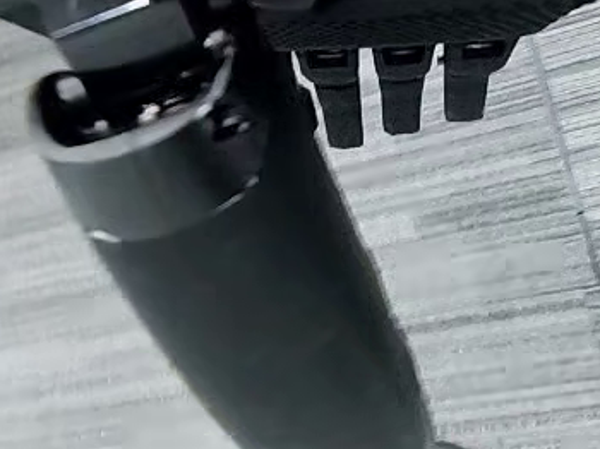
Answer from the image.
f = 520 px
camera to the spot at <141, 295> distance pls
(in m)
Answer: ~0.071 m.
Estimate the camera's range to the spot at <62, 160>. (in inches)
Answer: ~2.3 in.
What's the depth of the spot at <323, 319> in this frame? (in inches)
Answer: ~3.1 in.
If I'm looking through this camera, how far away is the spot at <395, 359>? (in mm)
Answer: ~96 mm.
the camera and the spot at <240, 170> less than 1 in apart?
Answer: No.
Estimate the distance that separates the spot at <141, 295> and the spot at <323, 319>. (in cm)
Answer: ~2.6 cm.
